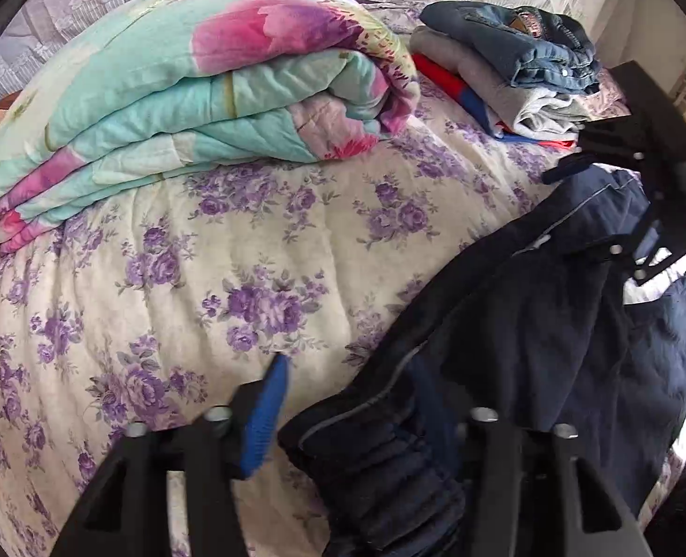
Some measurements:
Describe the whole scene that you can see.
A dark navy garment with a gathered waistband lies on a cream sheet printed with purple flowers, with black gripper parts with blue tips around it. Behind it are a folded turquoise and pink floral cover and a stack of folded clothes with denim on top.
The point at <466, 108> and the point at <113, 292>: which one is nearer to the camera?
The point at <113, 292>
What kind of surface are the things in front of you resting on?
They are resting on what looks like a bed covered with a cream sheet with a purple floral print.
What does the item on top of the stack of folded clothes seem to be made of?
Blue denim fabric
